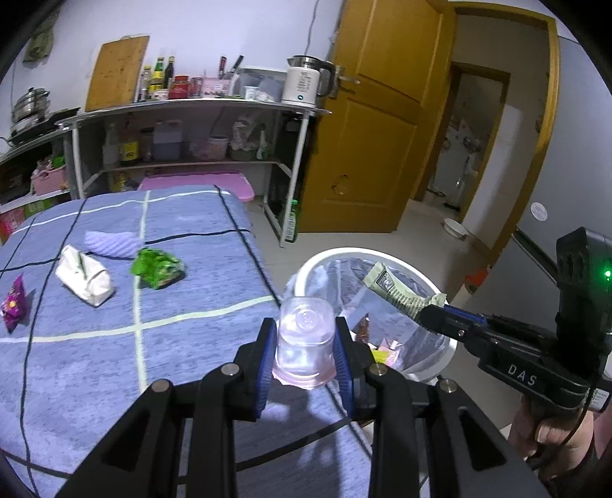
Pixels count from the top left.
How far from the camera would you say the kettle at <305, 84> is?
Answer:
74.6 cm
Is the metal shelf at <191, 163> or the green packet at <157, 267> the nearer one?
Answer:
the green packet
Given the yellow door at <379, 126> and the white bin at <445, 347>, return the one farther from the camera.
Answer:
the yellow door
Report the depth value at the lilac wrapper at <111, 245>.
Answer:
24.1 cm
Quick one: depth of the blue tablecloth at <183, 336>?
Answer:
20.2 cm
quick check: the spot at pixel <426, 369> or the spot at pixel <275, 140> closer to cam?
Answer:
the spot at pixel <426, 369>
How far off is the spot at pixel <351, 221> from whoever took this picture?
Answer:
147.9 cm
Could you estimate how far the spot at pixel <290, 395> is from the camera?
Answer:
18.0 cm
